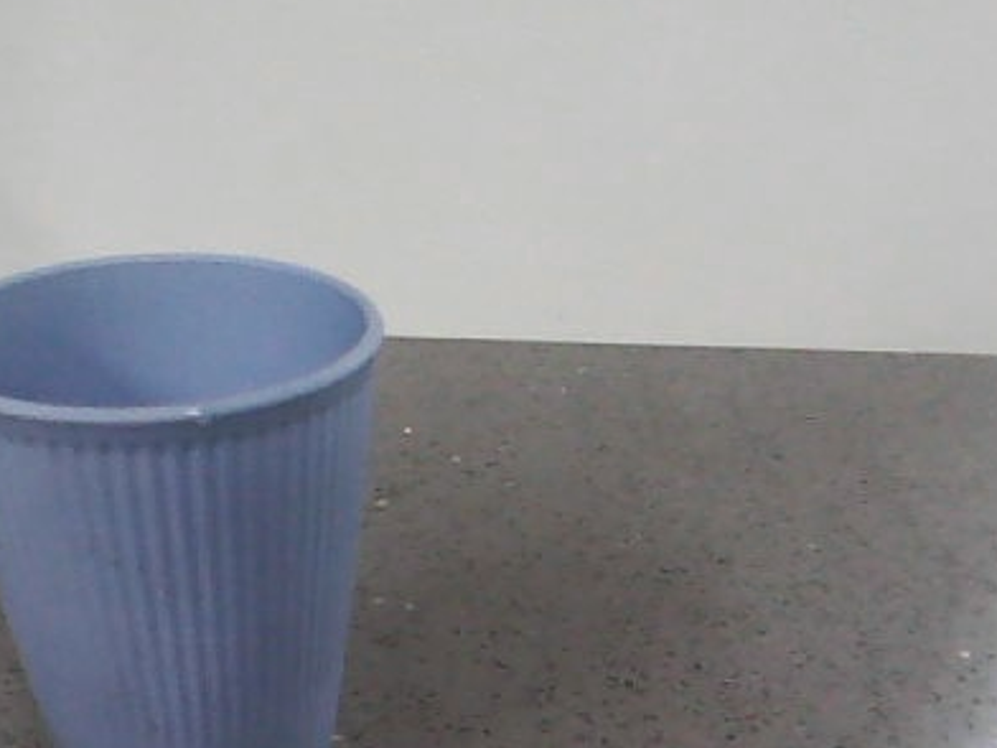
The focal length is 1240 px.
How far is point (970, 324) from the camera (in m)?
0.519
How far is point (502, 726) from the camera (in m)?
0.301
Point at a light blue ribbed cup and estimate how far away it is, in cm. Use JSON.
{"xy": [156, 413], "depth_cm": 19.6}
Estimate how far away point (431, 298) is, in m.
0.529
